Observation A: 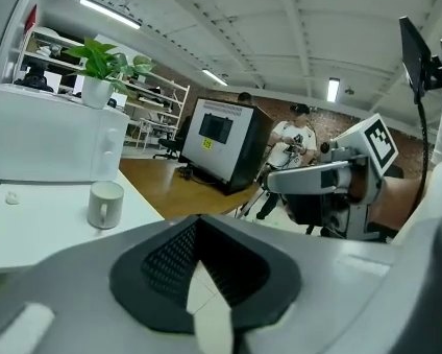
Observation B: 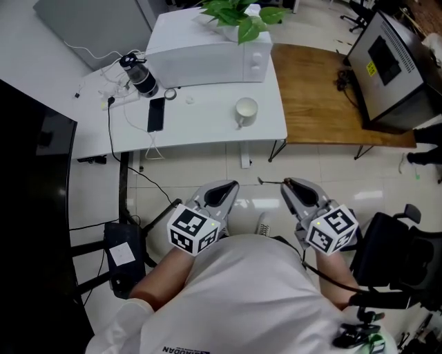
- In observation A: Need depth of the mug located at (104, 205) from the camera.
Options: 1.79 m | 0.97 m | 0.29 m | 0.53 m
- 0.29 m
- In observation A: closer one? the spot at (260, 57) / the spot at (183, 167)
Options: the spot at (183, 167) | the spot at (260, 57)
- the spot at (183, 167)
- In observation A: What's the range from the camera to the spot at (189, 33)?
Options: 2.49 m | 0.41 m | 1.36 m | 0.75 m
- 2.49 m
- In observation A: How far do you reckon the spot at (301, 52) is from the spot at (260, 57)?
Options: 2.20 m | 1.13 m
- 1.13 m
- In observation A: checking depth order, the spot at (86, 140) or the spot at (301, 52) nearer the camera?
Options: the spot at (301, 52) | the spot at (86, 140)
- the spot at (86, 140)
